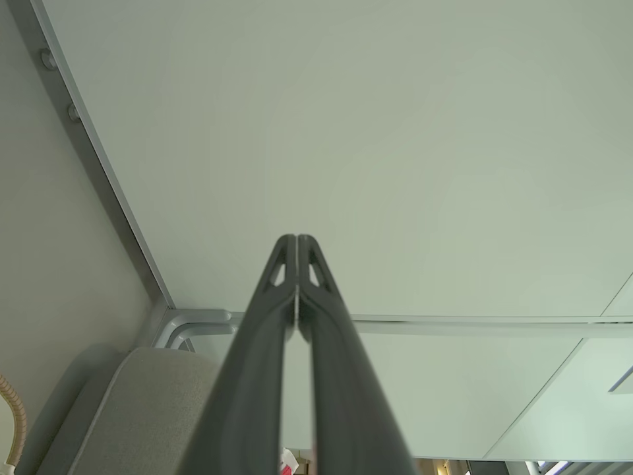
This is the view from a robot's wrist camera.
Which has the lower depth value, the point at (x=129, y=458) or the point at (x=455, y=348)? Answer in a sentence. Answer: That would be the point at (x=129, y=458).
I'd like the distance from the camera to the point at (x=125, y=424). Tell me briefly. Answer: Somewhere near 523 mm.
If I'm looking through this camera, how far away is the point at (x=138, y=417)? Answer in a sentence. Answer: I'd estimate 533 mm.
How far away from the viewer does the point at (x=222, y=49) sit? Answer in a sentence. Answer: That's 464 mm.
